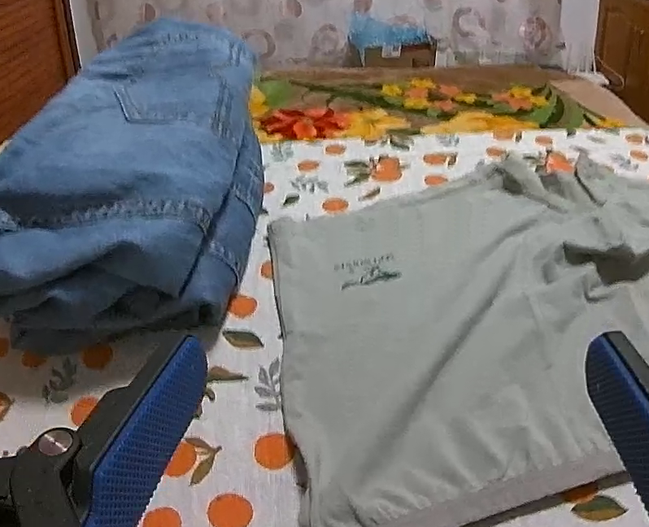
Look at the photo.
### Checking: how far is the surface at (211, 356) from the surface at (206, 180)? Answer in centimeters. Use a full sentence.
As the crow flies, the surface at (211, 356) to the surface at (206, 180) is 10.1 cm.

### What's the camera depth reading for the surface at (546, 136)? Answer in centimeters. Use a full sentence.
The distance between the camera and the surface at (546, 136) comes out to 46.4 cm.

### Guess how far the surface at (511, 497) is from the lens. Answer in centimeters. Use a full sentence.
From the viewpoint of this photo, the surface at (511, 497) is 18.8 cm away.

### How much distance separates the camera from the surface at (416, 92)? Answer in centimeters. Use a full sentence.
Along the camera's viewing axis, the surface at (416, 92) is 130.7 cm out.

### Tell me the distance from the camera to the surface at (534, 26). Answer in centimeters. Tell me briefly.
The surface at (534, 26) is at a depth of 188.2 cm.

### the surface at (211, 356) further from lens than the surface at (532, 474)
Return a boolean.
true

### Quick one: depth of the surface at (206, 180)? Answer in centimeters. Use a full sentence.
Looking through the camera, the surface at (206, 180) is about 29.0 cm away.

